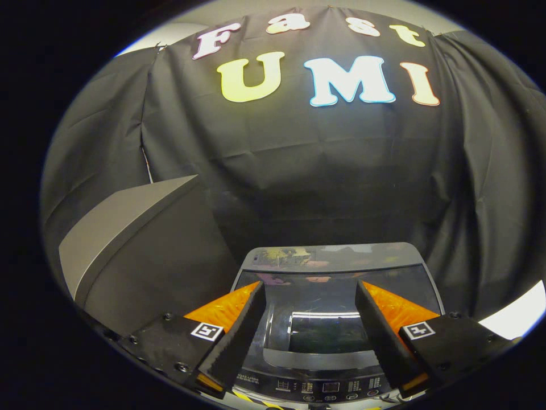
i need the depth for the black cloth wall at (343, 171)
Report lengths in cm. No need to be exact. 73 centimeters
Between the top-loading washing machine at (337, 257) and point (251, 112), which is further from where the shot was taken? Point (251, 112)
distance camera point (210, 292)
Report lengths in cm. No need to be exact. 27 centimeters
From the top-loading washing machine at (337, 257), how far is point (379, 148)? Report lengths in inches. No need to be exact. 23 inches
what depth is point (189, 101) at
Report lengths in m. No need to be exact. 0.72 meters
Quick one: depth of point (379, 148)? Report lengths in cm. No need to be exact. 65 centimeters
